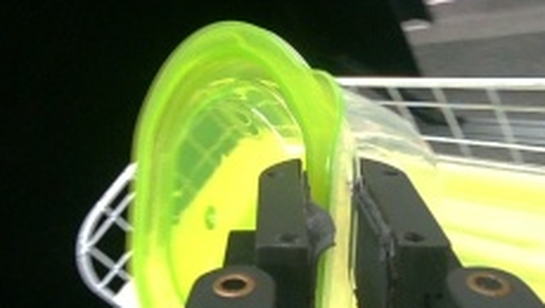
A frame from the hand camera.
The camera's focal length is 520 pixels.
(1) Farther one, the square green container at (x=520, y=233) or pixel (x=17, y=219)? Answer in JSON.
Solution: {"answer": "pixel (x=17, y=219)"}
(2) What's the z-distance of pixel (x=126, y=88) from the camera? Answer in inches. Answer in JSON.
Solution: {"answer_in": 48.1}
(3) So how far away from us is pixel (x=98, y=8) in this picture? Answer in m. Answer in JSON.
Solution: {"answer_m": 1.153}
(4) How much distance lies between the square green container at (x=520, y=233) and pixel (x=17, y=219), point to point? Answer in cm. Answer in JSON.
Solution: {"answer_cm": 112.8}
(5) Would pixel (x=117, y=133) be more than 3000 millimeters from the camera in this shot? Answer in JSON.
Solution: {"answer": false}
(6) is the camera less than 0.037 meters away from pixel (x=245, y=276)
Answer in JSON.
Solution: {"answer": false}
